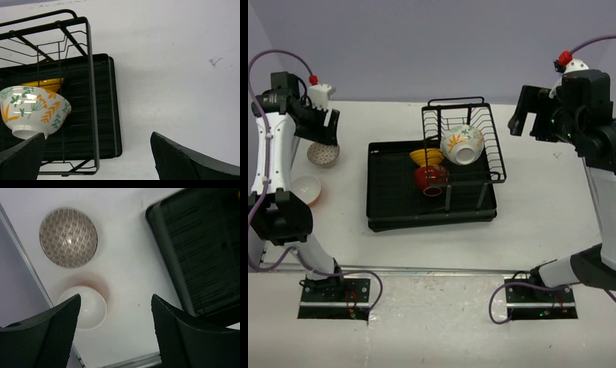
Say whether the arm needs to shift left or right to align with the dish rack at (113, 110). right
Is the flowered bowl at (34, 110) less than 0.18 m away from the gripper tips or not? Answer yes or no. yes
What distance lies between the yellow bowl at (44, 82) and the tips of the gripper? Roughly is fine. 0.40 m
